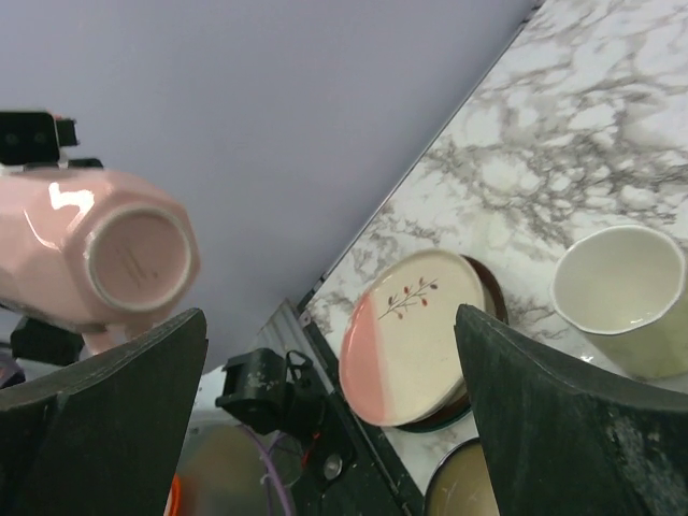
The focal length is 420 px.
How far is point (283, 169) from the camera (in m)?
0.734
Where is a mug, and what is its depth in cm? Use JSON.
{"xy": [617, 289], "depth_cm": 31.1}
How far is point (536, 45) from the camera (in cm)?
67.3
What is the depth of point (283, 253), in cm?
79.2
